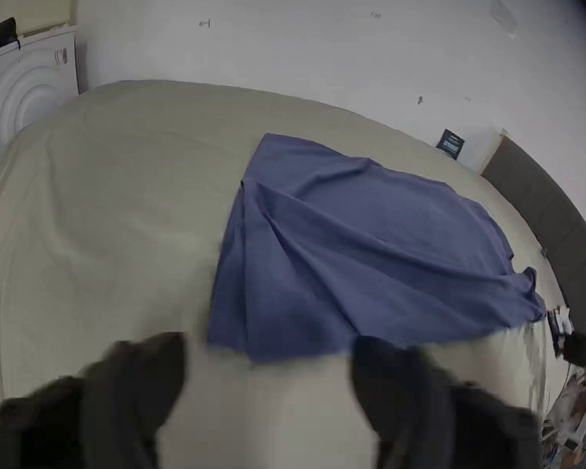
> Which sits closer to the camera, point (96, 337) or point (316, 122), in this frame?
Point (96, 337).
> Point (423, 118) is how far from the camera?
About 869 mm.
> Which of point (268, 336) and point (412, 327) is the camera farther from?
Point (412, 327).
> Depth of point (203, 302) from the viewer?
About 154 mm.
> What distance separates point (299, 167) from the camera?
About 307 mm.
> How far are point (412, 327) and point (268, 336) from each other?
About 134 mm.
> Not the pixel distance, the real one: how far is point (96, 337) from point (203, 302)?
About 92 mm.
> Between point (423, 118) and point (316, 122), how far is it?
About 719 mm.
